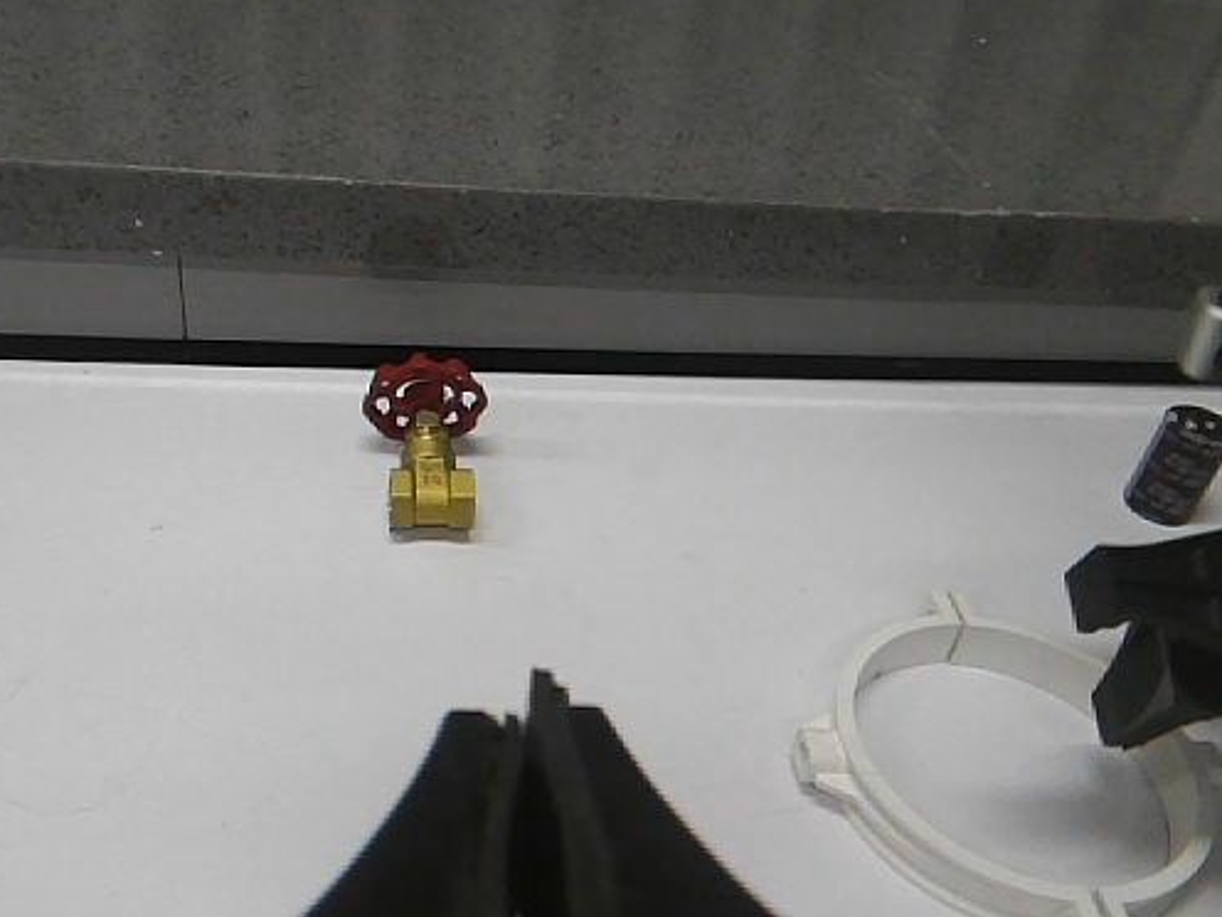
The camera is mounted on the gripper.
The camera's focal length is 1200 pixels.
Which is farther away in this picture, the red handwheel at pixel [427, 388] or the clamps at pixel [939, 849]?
The red handwheel.

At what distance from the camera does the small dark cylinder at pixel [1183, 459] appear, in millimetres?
Approx. 525 mm.

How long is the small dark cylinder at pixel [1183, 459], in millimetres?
Approx. 54 mm.

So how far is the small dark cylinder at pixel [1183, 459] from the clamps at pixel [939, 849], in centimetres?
Approx. 25.2 cm.

